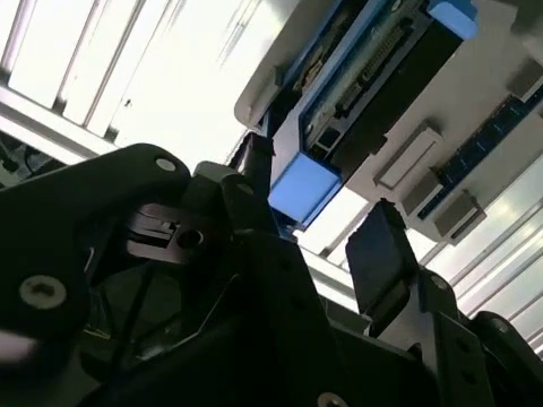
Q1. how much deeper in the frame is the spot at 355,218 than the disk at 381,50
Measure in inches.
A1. The spot at 355,218 is farther by 8.5 inches.

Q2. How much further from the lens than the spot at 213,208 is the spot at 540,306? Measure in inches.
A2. Looks like 12.3 inches.

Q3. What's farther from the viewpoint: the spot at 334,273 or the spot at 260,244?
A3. I'd go with the spot at 334,273.

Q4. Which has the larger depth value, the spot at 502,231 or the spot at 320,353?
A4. The spot at 502,231, by depth.

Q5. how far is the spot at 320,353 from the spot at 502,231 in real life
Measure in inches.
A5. 14.2 inches

